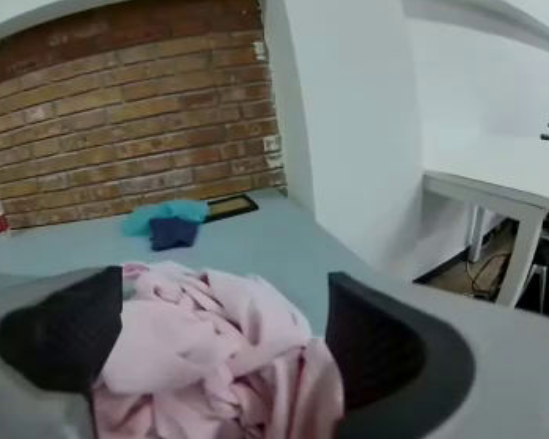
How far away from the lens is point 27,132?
1.568 ft

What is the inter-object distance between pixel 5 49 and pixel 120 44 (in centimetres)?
44.8

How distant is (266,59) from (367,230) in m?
0.640

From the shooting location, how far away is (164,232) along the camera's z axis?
516 mm

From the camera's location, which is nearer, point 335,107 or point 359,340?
point 359,340

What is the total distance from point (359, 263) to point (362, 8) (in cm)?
66.2

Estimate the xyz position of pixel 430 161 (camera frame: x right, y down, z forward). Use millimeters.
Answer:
(604, -189, 856)

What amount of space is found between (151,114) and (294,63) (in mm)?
453

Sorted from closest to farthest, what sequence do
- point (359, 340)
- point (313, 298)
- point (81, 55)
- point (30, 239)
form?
point (359, 340) < point (313, 298) < point (81, 55) < point (30, 239)

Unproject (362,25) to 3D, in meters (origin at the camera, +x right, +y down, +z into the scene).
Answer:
(0.279, -0.513, 0.526)

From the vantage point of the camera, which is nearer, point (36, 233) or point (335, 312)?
point (335, 312)

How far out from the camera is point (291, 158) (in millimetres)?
736

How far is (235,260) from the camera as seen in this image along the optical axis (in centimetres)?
45.9

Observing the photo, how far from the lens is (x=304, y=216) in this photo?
60.5 centimetres

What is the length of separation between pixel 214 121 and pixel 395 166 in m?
0.586

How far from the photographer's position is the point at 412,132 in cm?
70.1

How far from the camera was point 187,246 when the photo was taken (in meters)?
0.504

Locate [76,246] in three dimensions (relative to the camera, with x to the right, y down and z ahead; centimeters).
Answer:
(-51.8, 10.4, 51.5)

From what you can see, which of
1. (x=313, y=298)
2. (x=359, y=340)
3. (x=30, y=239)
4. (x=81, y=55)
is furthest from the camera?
(x=30, y=239)

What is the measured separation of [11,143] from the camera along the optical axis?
1.534 ft

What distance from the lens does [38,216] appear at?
0.596 metres

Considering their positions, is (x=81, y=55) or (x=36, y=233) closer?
(x=81, y=55)

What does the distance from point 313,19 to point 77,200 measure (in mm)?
919
